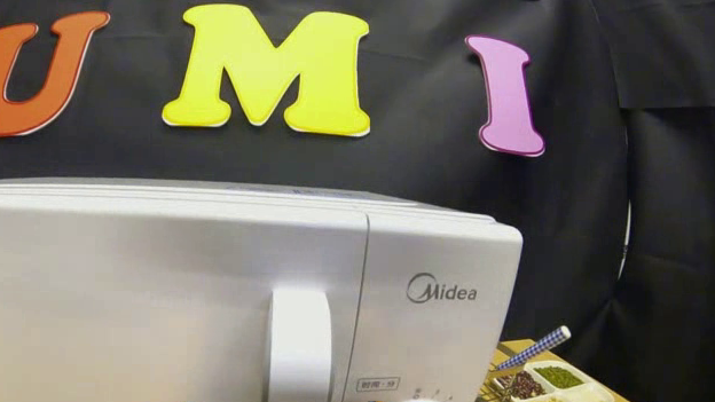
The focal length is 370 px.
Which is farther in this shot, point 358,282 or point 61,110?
point 61,110

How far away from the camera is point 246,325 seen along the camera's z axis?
118mm

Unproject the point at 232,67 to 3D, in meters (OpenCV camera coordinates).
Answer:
(-0.202, -0.270, 0.566)

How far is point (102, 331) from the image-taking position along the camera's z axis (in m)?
0.105

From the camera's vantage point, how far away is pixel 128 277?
107 millimetres

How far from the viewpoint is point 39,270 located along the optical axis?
97 millimetres

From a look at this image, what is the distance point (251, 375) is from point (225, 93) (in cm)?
55.4

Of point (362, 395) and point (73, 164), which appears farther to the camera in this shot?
point (73, 164)

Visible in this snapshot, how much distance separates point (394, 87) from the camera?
0.638m

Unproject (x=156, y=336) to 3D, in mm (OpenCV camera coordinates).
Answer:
(-73, 56, 111)

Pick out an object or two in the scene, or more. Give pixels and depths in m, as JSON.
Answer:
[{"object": "white microwave oven", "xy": [101, 337], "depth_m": 0.105}]

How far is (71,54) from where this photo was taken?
0.474m

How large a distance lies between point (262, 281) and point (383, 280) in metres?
0.042

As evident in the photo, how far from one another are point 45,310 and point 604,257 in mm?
991

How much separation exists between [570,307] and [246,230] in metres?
0.852

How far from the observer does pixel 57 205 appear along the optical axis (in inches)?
3.89

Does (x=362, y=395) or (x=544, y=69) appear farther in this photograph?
(x=544, y=69)

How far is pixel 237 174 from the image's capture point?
0.558m
